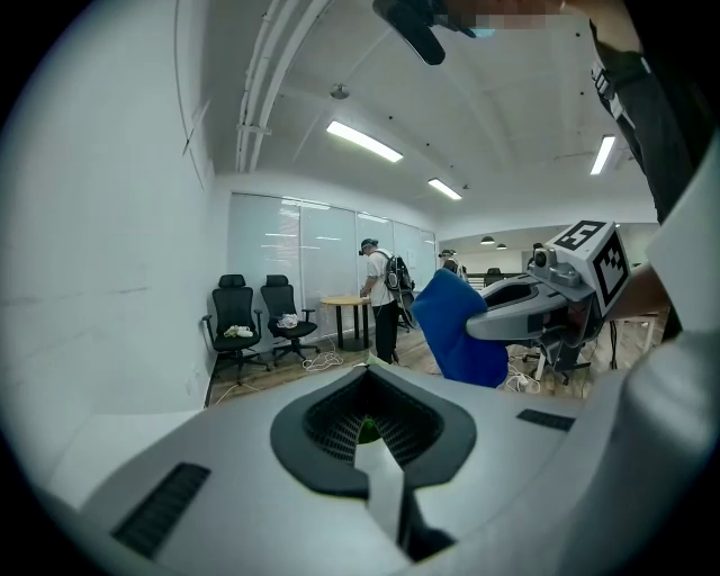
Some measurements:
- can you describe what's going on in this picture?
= it's a fisheye view of a bright indoor room with white walls, frosted glass panels and a wood-look floor. a grey gripper fills the foreground, and another gripper device with black and white square markers is up against something blue on the right. further back, someone wearing a headset and a backpack stands by a small round table.
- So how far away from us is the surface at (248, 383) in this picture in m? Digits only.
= 1.43
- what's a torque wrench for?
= it tightens nuts and bolts to a specific set torque so they're not too loose or too tight.
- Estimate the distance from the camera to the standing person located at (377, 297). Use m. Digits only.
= 1.83
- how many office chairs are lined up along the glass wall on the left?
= two
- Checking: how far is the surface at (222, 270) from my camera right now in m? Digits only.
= 1.85
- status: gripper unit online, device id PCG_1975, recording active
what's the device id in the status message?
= PCG_1975
